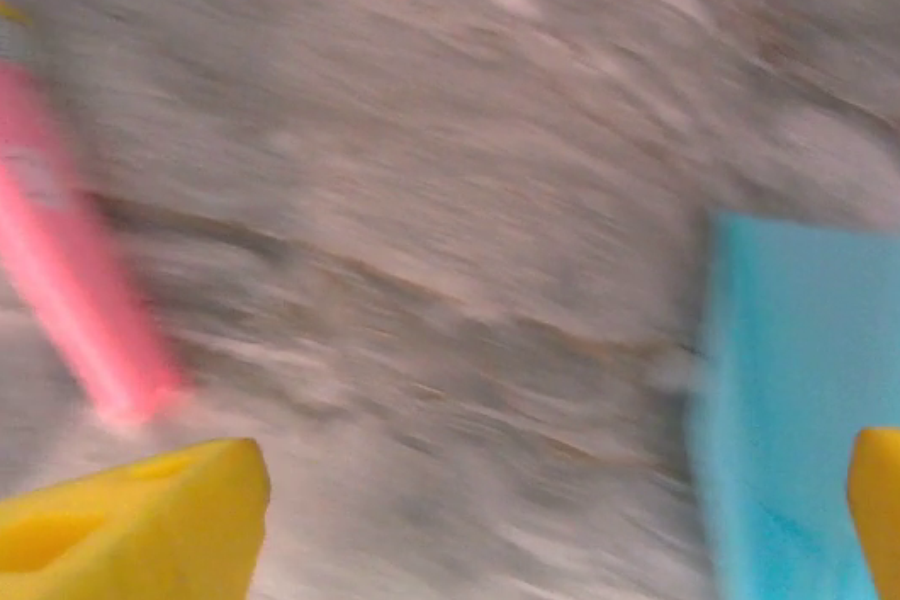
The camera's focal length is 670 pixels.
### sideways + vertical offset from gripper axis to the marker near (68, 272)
Shift 15.9 centimetres to the left and 3.7 centimetres down.

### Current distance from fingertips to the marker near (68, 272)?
I estimate 20.1 centimetres.

